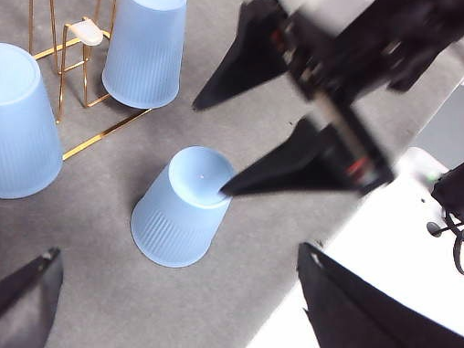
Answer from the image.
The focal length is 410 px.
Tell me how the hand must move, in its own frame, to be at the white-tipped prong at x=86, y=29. 7.5cm to the left, 5.2cm up and 23.4cm forward
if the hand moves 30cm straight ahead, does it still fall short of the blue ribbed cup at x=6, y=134 no
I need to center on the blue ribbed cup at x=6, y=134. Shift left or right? left
